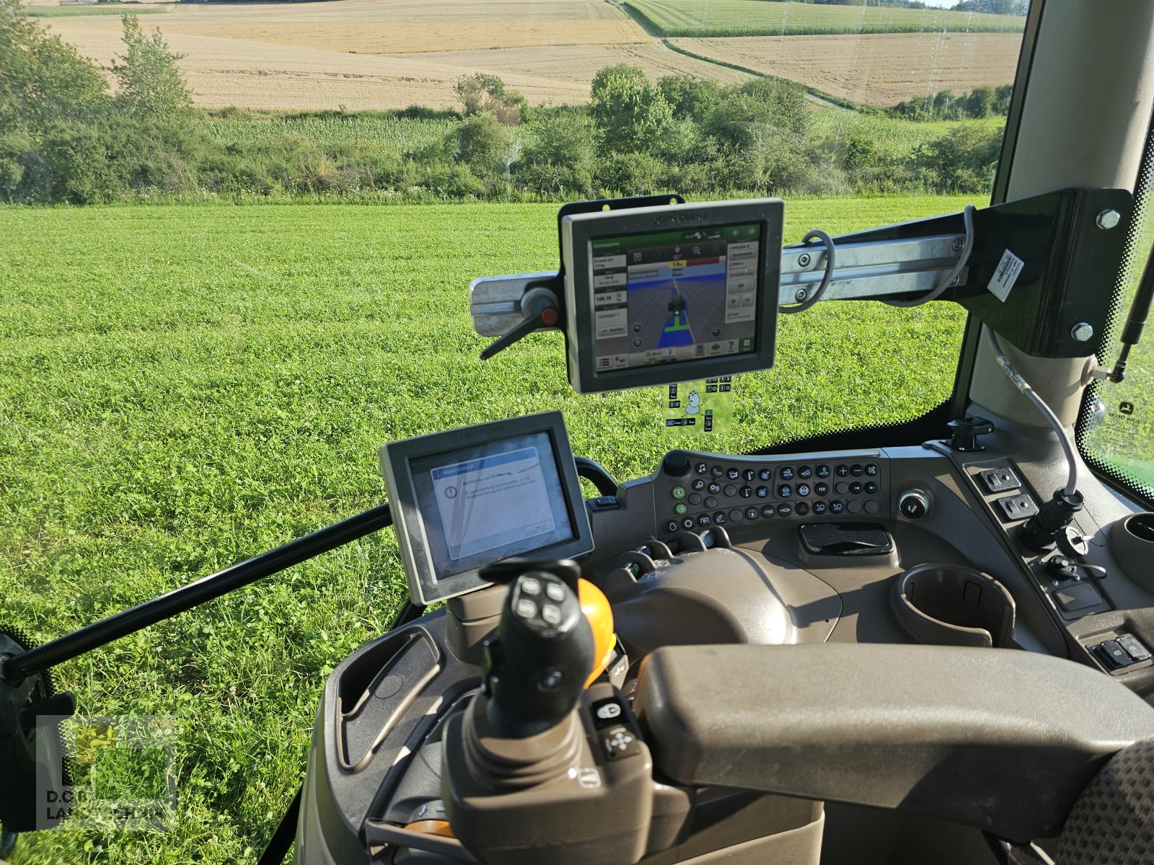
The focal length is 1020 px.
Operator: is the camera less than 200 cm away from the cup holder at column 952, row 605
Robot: yes
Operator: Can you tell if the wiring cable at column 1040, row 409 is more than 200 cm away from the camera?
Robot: no
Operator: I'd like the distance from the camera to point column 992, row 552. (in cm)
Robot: 93.8
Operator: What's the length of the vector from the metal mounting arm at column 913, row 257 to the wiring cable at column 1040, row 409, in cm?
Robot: 19.5
